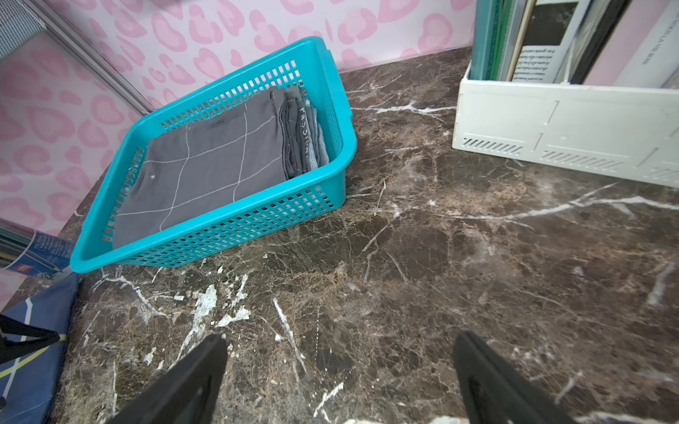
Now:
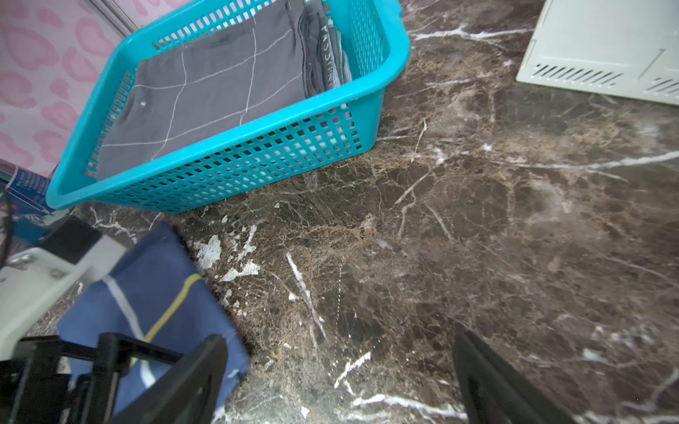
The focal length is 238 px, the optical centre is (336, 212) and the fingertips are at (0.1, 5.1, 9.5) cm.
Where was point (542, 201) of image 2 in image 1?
[473, 246]
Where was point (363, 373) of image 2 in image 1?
[337, 402]
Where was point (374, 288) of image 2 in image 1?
[345, 326]
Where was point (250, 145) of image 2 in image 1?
[241, 213]
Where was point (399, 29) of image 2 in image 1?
[349, 129]
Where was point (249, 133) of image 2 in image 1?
[241, 208]
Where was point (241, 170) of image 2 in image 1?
[234, 230]
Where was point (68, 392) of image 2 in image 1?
out of view
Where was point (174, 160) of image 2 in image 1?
[181, 230]
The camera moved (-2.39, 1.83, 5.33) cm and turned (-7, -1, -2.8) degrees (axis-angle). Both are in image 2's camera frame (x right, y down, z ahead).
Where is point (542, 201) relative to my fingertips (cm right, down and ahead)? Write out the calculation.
In image 1: (473, 246)
Lens distortion: small
With the camera's turn undone = (473, 246) rotated by (7, 1, 2.8) degrees = (476, 224)
Parallax in x = 476 - 542 = -66 px
Pixels from centre = 476 - 336 = 140 px
Depth = (focal length * move right - pixels from centre * move ahead) / parallax = (238 * (-2.39) - 140 * 5.33) / (-66) = (-568.82 - 746.2) / (-66) = -1315.02 / (-66) = 19.9 cm
Right of the camera = (x - centre x) * depth / focal length = (542 - 336) * 19.9 / 238 = 17.2 cm
Down from the camera = (y - centre y) * depth / focal length = (201 - 212) * 19.9 / 238 = -0.9 cm
Offset = (right, down, depth) - fingertips = (17.2, -0.9, 19.9) - (0.1, 5.1, 9.5) = (17.1, -6.0, 10.4) cm
If I closed now, would that point be between the fingertips? no
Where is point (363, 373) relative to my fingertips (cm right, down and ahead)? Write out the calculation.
In image 1: (337, 402)
Lens distortion: small
With the camera's turn undone = (337, 402) rotated by (7, 1, 2.8) degrees = (333, 358)
Parallax in x = 333 - 363 = -30 px
Pixels from centre = 333 - 336 = -3 px
Depth = (focal length * move right - pixels from centre * move ahead) / parallax = (238 * (-2.39) - (-3) * 5.33) / (-30) = (-568.82 - (-15.99)) / (-30) = -552.83 / (-30) = 18.4 cm
Right of the camera: about 2.1 cm
Down from the camera: about 11.6 cm
Offset = (right, down, depth) - fingertips = (2.1, 11.6, 18.4) - (0.1, 5.1, 9.5) = (2.0, 6.5, 8.9) cm
If I closed now, would that point be between the fingertips? no
